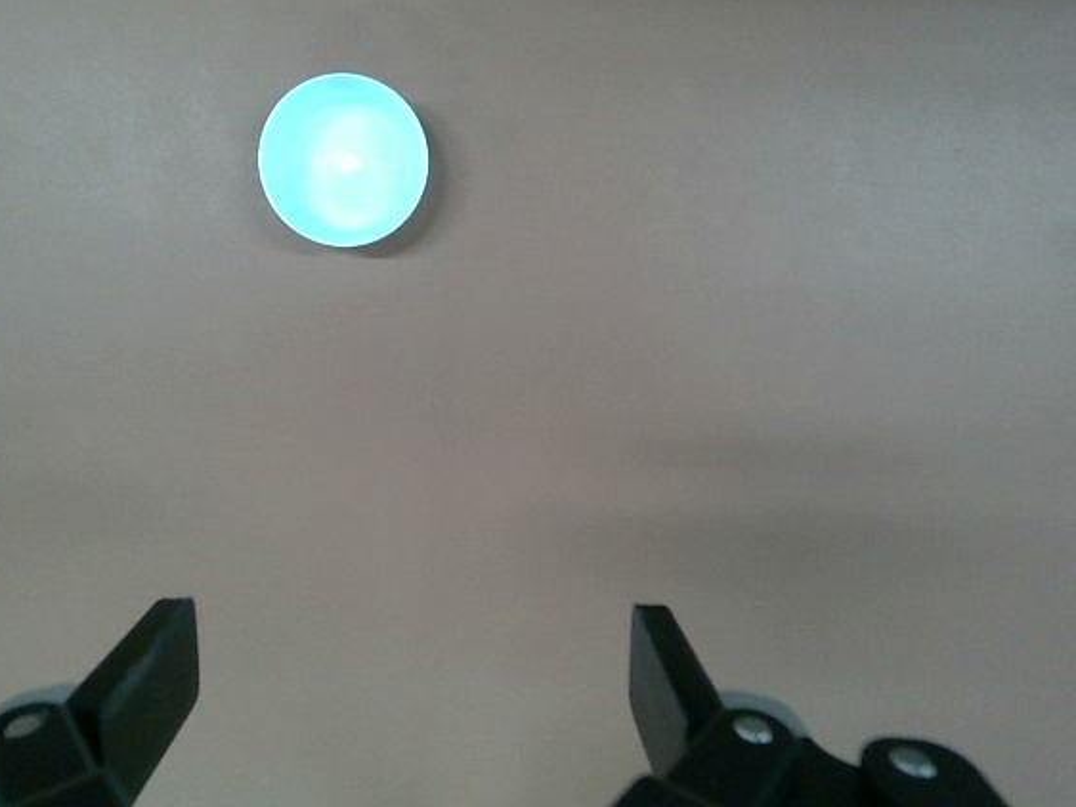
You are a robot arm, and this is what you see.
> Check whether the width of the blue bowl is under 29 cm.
yes
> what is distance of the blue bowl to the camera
Approximately 55.9 cm.
